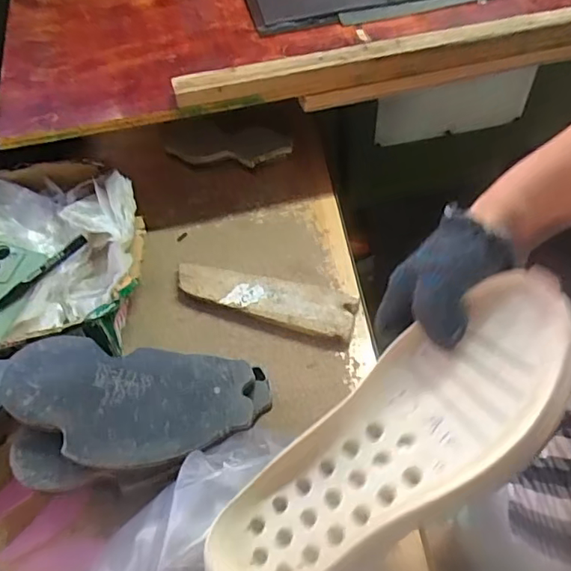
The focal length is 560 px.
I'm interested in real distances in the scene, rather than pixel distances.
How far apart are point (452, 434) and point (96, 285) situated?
53.0cm

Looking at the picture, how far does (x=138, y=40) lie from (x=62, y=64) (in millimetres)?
117

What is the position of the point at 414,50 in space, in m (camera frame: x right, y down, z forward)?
(0.167, -0.303, 0.738)

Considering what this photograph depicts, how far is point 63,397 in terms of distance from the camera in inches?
20.18

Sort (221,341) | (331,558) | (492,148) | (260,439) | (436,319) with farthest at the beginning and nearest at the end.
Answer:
1. (492,148)
2. (221,341)
3. (260,439)
4. (436,319)
5. (331,558)

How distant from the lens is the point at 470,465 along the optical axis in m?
0.319

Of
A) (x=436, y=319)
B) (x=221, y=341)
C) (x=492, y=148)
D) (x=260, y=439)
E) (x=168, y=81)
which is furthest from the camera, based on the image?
(x=492, y=148)

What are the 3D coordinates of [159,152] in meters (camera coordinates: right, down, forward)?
(-0.200, -0.210, 0.889)

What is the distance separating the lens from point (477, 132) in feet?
5.140

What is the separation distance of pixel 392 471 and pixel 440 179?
1385 millimetres

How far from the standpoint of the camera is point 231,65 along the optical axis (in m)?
0.739

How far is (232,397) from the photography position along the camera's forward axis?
0.502 metres

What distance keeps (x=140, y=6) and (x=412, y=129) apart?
0.847m

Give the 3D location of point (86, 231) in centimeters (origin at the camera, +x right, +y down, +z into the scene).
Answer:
(-25.4, -6.8, 71.3)

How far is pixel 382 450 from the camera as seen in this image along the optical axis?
0.346 m

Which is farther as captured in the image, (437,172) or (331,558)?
(437,172)

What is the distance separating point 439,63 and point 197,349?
0.489m

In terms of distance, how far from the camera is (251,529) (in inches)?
13.49

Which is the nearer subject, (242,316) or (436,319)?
(436,319)

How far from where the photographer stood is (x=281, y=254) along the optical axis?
75.1 cm

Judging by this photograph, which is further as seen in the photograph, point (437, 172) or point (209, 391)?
point (437, 172)

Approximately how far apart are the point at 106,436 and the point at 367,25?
663mm

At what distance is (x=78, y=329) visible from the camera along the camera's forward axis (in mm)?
595
